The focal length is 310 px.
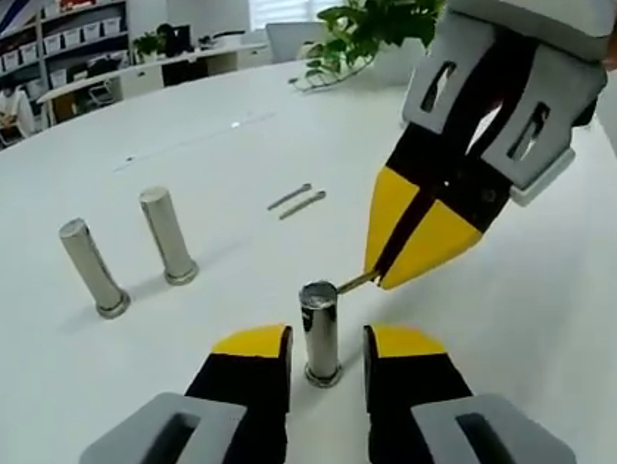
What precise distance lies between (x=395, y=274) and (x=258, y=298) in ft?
0.31

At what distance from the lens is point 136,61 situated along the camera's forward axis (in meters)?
2.66

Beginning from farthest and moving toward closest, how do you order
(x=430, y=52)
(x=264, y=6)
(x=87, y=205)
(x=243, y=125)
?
(x=264, y=6) > (x=243, y=125) > (x=87, y=205) > (x=430, y=52)

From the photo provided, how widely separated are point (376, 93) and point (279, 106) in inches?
9.08

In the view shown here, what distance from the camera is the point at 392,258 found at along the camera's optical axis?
0.13 metres

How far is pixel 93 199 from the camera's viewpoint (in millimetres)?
296

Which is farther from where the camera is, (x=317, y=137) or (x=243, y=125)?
(x=243, y=125)

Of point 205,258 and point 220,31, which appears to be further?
point 220,31

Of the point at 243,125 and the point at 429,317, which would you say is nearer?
the point at 429,317

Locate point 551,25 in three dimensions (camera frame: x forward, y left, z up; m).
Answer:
(0.064, -0.084, 0.067)

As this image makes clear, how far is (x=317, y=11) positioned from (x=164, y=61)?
5.688 ft

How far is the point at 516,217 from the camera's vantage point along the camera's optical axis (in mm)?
239

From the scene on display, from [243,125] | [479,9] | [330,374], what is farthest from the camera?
[243,125]

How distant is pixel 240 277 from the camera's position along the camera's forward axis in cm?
20.5

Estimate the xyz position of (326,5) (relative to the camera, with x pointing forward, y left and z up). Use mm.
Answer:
(2654, -169, 2374)

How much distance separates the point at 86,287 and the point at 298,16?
12.419ft

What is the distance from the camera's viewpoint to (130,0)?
3.32 meters

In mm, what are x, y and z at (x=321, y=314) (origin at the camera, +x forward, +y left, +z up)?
(107, -4, -29)

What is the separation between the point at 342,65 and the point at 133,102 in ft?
2.01

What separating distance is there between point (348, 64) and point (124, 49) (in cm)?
488.2

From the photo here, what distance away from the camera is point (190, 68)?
330.7cm

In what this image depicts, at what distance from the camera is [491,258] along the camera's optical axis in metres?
0.20

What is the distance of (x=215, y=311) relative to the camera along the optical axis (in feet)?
0.59
